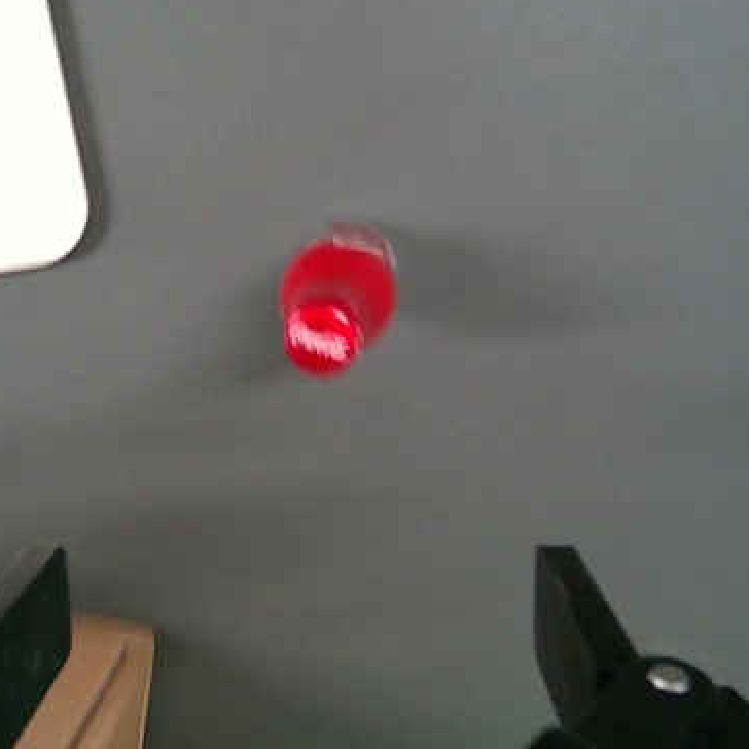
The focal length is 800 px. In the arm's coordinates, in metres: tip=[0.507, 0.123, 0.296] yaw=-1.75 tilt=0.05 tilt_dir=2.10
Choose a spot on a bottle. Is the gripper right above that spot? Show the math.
Bottle: pixel (317, 297)
Where the gripper would land: (333, 372)
Offset right in the picture ~ -0.006 m
Offset up in the picture ~ 0.026 m
Picture right, in the arm's axes = (cos(yaw), sin(yaw)) = (cos(-1.75), sin(-1.75)) = (-0.178, -0.984)
Picture up, in the arm's axes = (-sin(yaw), cos(yaw)) = (0.984, -0.178)
Move = offset right * picture right + offset up * picture up = -0.006 * (-0.178, -0.984) + 0.026 * (0.984, -0.178) = (0.027, 0.001) m
Target = tip + move = (0.507, 0.123) + (0.027, 0.001) = (0.534, 0.124) m
Distance to move = sqrt(0.027**2 + 0.001**2) = 0.027 m
Lined up (within 0.02 m)? 0.027 >= 0.02, so no
